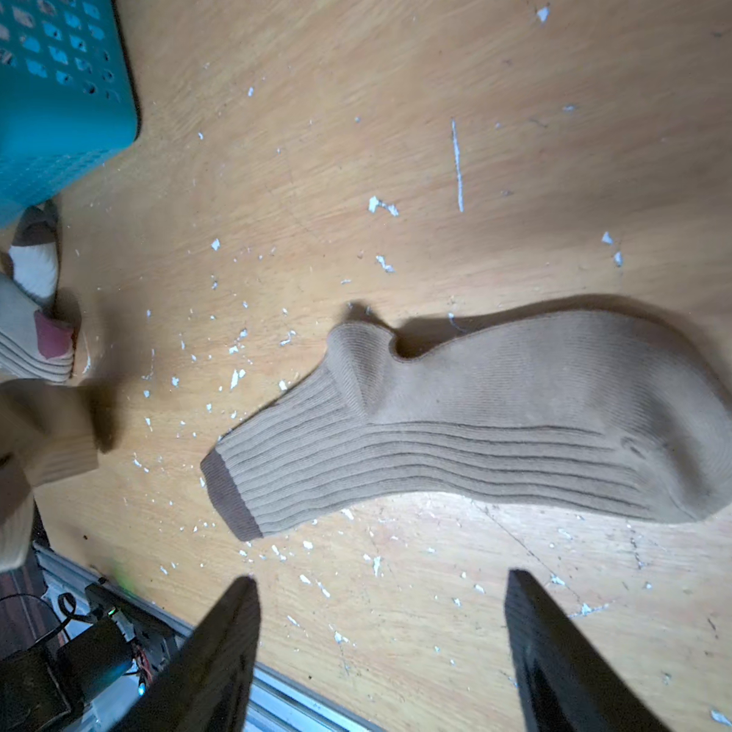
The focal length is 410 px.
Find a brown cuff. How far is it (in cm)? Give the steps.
Location: (220, 486)
Opposite edges: (204, 457), (249, 540)
Size in pixels = sqrt((249 - 204)**2 + (540 - 457)**2) = 94 px
Real size ~ 6.6 cm
Depth = focal length * real size / size in pixels = 410 * 6.6 / 94 = 28.8 cm
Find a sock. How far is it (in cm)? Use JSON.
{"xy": [578, 410], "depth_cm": 15.8}
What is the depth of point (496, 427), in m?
0.178
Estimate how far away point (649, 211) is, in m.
0.133
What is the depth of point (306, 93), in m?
0.192
